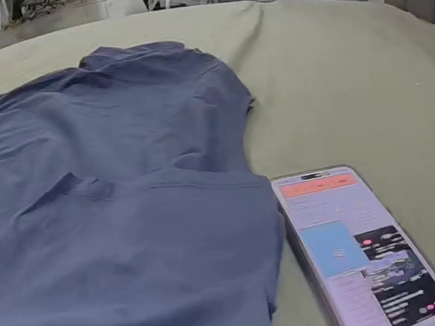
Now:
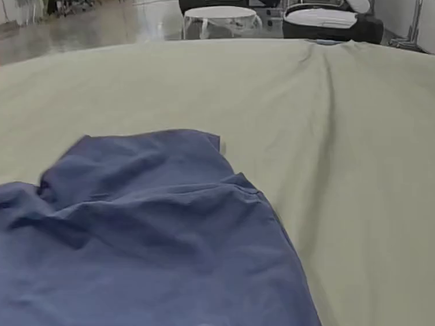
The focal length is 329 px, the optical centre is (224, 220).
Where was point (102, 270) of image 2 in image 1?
[124, 90]
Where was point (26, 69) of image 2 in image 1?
[27, 44]
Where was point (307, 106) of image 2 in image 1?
[242, 29]
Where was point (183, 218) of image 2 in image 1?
[167, 62]
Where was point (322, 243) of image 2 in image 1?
[243, 69]
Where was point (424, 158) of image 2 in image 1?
[319, 42]
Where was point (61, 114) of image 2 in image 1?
[73, 54]
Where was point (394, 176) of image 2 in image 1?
[294, 48]
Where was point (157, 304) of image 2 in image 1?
[156, 92]
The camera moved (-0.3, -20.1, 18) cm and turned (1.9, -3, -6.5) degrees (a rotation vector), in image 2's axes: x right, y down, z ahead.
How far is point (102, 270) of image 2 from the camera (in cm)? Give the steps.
Match in image 1: (124, 90)
Lens distortion: too large to triangulate
Depth by eye ≈ 22.1 cm
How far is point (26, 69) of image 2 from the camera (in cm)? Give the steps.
Match in image 1: (27, 44)
Lens distortion: too large to triangulate
Depth by eye ≈ 69.1 cm
